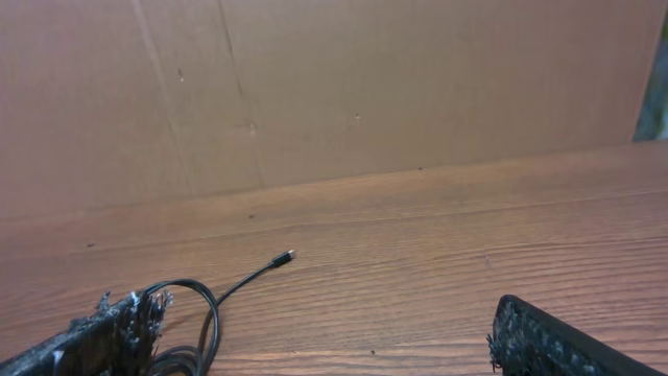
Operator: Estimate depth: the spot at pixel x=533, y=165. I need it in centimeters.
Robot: 55.3 cm
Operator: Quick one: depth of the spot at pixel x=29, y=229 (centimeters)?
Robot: 65.7 cm
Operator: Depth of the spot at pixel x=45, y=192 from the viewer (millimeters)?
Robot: 689 mm
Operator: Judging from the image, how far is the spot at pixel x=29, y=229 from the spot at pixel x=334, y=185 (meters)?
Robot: 0.604 m
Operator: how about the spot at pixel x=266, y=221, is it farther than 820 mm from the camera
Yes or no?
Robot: No
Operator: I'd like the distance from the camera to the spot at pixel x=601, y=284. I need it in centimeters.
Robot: 31.4 cm
